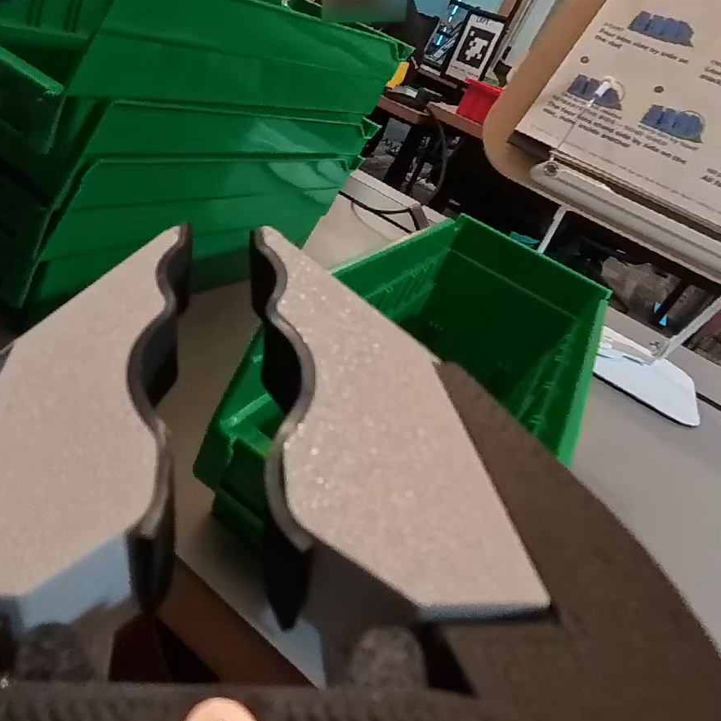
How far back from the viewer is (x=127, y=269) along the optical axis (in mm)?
107

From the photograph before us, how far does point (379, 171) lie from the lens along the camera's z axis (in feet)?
10.60

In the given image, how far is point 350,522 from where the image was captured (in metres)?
0.07

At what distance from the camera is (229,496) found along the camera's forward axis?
0.25m

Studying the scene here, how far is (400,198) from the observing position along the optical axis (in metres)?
0.91

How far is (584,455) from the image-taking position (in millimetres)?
493
